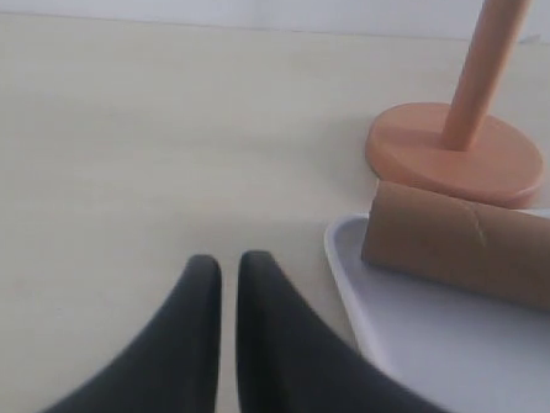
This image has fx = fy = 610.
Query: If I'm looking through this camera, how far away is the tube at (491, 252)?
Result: Approx. 0.344 m.
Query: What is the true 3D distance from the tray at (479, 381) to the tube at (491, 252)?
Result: Approx. 0.068 m.
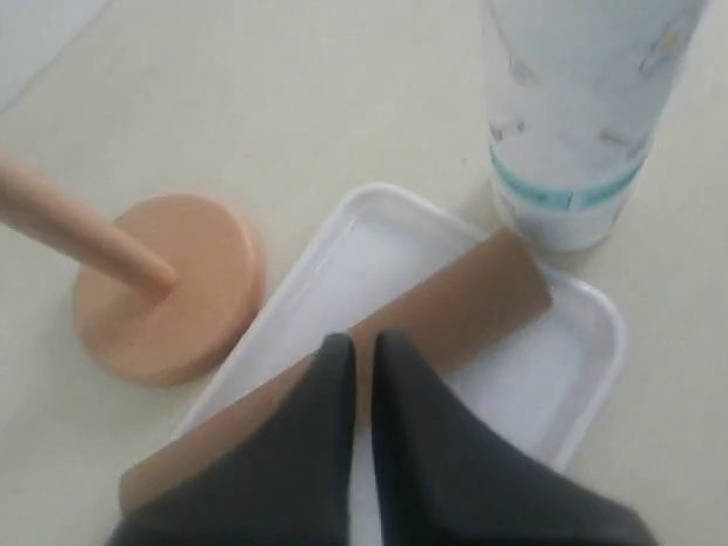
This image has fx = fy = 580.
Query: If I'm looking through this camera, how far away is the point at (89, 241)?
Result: Approx. 0.298 m.
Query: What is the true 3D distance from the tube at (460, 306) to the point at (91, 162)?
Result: Approx. 0.322 m.
